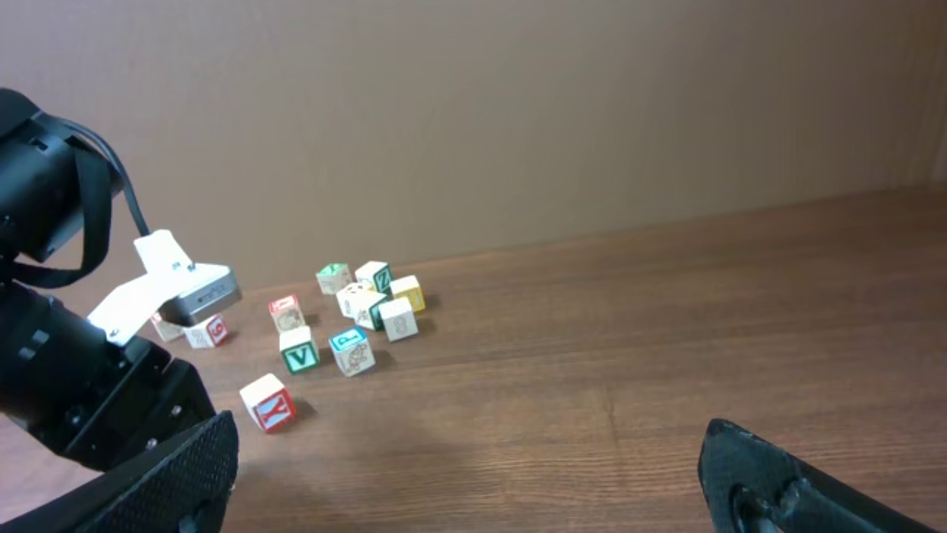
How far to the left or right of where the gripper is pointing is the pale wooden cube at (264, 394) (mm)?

Left by 165 mm.

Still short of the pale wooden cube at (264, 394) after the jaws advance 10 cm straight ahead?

Yep.

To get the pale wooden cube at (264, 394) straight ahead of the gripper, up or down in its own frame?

Down.

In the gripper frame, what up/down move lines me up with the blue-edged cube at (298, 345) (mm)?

Down by 186 mm.

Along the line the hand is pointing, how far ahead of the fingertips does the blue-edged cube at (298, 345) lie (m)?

0.308 m.

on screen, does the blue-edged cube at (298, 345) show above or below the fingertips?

Above.

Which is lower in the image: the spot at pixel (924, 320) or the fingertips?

The fingertips.

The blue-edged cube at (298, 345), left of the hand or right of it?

Left.

